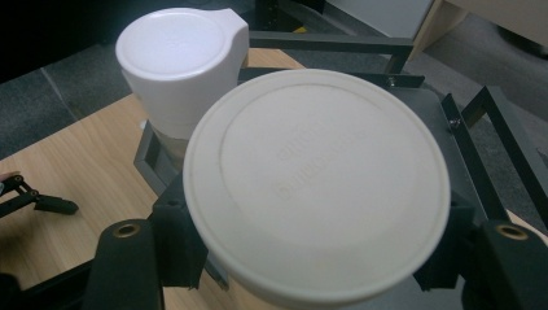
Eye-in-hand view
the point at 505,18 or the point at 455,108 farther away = point at 505,18
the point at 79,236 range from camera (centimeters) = 31.6
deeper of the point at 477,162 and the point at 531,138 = point at 531,138
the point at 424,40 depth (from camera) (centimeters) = 140.7
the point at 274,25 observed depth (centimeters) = 162.9
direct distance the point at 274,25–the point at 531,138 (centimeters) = 134.8
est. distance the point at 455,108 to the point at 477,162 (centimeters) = 5.4
